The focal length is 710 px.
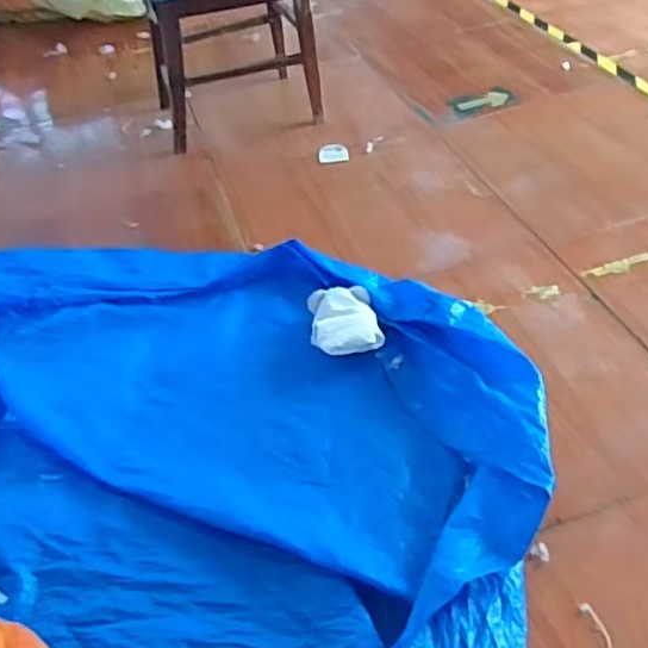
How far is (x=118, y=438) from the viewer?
1.19m

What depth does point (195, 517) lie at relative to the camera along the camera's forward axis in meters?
1.06

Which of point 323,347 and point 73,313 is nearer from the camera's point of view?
point 323,347

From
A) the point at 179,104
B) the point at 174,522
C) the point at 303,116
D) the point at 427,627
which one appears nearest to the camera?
the point at 427,627

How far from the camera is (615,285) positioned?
1.36m

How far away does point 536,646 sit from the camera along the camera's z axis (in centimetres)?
88.5

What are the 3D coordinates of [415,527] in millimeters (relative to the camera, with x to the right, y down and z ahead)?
(131, 292, 1019)

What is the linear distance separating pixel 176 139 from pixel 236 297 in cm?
71.1

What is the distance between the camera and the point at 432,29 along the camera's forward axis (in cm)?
234.4

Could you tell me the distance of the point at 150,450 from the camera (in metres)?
1.17

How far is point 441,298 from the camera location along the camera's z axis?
1266 millimetres

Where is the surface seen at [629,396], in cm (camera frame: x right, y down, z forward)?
(50.0, 11.8, 114.6)

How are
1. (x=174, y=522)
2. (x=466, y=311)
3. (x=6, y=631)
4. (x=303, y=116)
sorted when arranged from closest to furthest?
(x=6, y=631) → (x=174, y=522) → (x=466, y=311) → (x=303, y=116)

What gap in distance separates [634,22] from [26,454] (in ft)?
6.86

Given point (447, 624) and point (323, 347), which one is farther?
point (323, 347)

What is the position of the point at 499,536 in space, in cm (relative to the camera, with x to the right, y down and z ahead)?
(23.1, 27.9, 92.5)

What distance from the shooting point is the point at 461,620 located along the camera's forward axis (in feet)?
2.85

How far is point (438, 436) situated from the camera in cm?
112.1

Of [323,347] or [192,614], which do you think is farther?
[323,347]

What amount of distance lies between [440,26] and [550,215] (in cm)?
109.6

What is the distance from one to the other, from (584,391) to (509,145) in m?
0.81

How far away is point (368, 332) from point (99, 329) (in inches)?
20.72

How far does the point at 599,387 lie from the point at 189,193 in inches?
42.96
